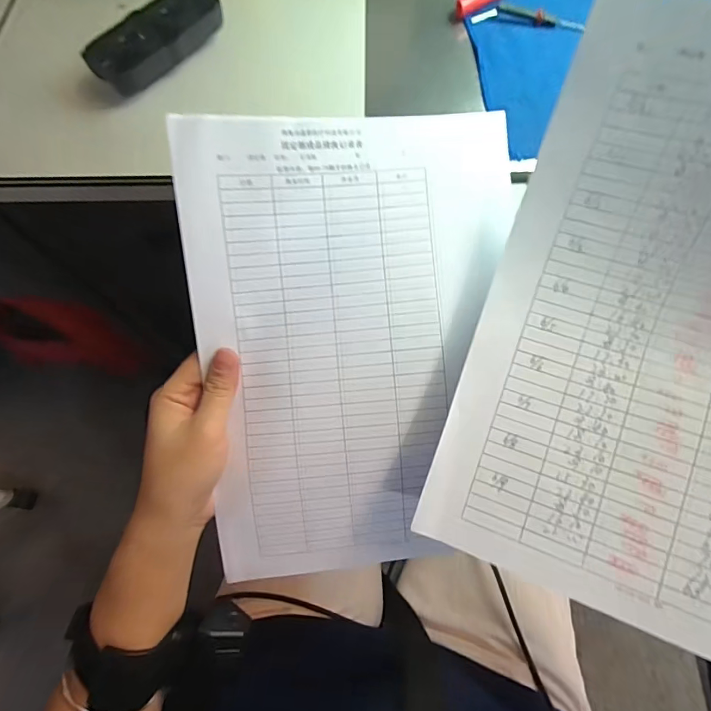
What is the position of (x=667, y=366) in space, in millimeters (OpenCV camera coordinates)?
(168, 6, 237)

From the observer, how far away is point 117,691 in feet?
0.84

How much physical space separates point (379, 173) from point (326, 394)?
147 millimetres

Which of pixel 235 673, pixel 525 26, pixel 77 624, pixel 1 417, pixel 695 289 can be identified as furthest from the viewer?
pixel 1 417

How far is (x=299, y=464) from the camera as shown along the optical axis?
280 millimetres

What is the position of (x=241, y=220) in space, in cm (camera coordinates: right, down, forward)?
(-7.1, -8.4, 26.7)

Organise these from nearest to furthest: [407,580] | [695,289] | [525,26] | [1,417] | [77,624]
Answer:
[695,289]
[77,624]
[525,26]
[407,580]
[1,417]

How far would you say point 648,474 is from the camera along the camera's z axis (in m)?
0.23

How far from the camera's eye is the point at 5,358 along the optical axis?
121.1cm

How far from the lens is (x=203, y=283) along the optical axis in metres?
0.27

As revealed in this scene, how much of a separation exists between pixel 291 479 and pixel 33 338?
51.11 inches

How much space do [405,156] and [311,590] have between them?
38.5 cm

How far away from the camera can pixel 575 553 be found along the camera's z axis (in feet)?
0.76

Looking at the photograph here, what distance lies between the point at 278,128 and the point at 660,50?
0.20m

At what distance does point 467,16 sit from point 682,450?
1.169 feet

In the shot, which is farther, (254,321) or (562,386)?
(254,321)

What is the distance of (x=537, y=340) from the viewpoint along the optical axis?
9.81 inches

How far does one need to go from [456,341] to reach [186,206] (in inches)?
7.20

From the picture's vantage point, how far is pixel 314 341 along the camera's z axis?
28.2cm

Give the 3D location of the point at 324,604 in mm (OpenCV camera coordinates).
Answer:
(-30, 238, 417)

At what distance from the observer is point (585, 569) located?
0.23 meters

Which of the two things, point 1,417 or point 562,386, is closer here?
point 562,386

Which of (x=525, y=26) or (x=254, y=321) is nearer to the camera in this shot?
(x=254, y=321)
